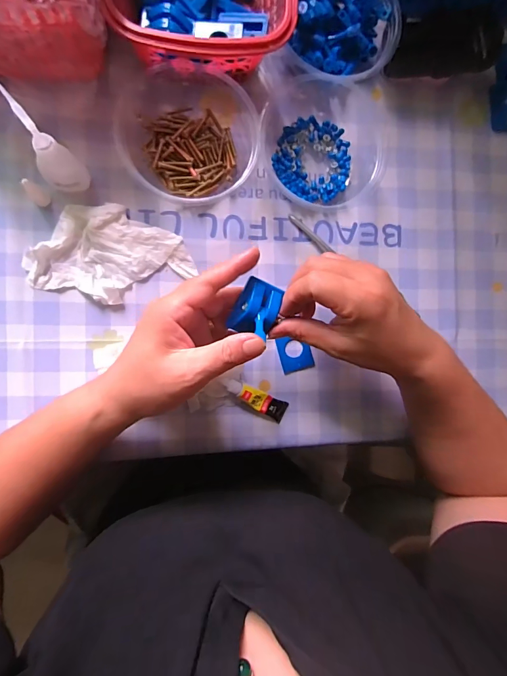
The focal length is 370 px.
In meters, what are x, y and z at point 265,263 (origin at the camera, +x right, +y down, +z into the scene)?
(0.012, -0.071, 0.354)

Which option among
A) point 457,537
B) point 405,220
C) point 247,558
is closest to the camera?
point 247,558

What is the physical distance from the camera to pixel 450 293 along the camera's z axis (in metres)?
0.378

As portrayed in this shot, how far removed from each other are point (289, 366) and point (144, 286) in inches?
6.06

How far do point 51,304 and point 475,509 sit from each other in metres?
0.404

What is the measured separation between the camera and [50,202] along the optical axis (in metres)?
0.325

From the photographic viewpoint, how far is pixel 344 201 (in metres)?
0.365

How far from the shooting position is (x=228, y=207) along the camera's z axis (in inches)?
13.76

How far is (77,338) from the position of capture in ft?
1.072

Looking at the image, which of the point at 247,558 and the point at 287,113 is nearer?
the point at 247,558

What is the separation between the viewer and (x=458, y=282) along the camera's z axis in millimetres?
380

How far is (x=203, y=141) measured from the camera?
33.4cm

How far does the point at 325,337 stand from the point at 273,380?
0.094 metres

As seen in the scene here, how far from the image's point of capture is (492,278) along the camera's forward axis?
15.10 inches

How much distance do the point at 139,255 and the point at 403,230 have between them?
260 mm

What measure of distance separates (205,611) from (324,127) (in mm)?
397

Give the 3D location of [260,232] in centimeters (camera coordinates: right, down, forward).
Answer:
(0.7, -10.1, 35.4)

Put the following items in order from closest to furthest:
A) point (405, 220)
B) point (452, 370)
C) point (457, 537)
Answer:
point (452, 370) < point (405, 220) < point (457, 537)

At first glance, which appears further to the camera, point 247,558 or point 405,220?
point 405,220

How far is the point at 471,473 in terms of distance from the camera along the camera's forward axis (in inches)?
12.36

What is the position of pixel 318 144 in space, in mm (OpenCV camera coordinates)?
(63, -186, 355)

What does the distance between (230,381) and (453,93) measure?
365mm

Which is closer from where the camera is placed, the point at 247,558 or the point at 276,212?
the point at 247,558
